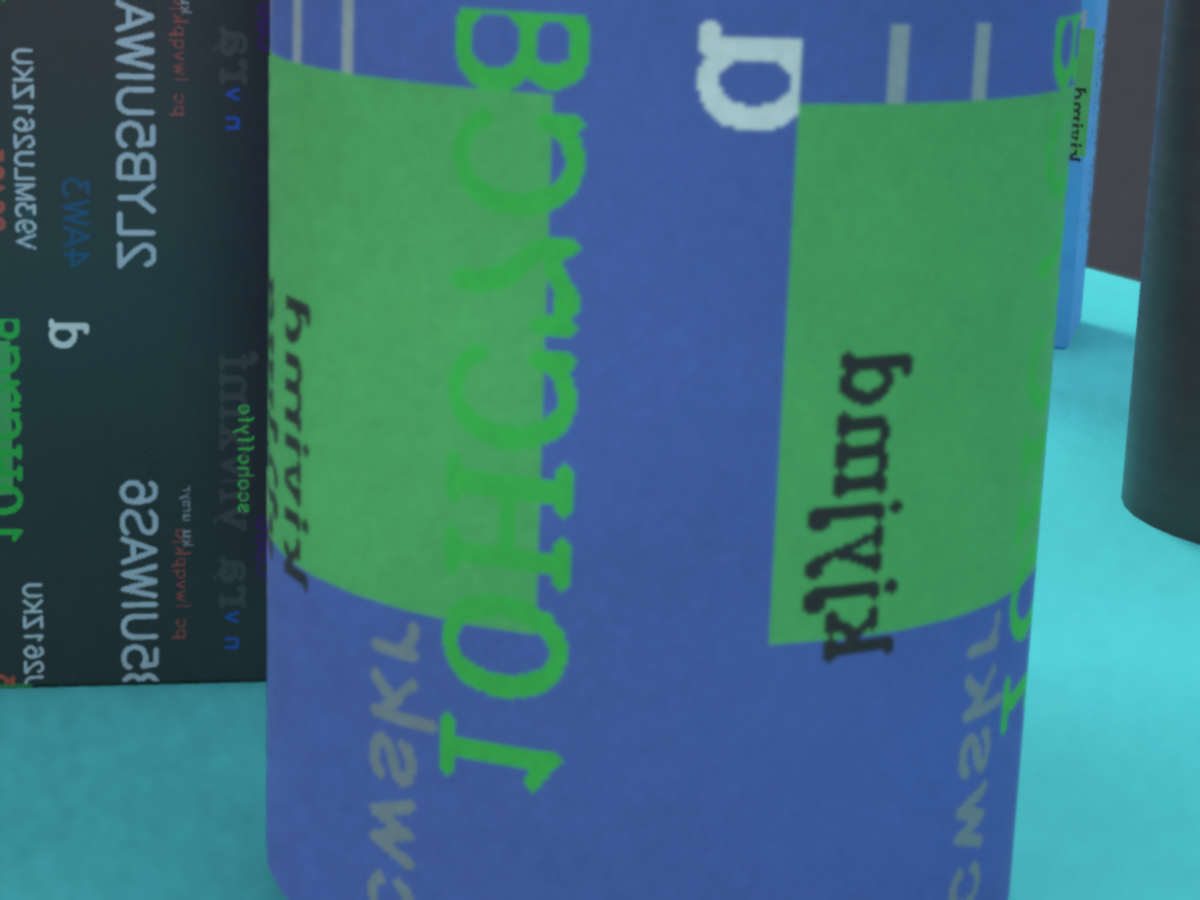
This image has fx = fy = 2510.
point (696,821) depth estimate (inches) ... 8
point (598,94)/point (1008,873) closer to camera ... point (598,94)
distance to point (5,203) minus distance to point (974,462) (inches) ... 3
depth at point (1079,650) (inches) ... 13
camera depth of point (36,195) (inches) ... 11
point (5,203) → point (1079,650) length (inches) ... 6
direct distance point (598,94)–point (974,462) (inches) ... 2
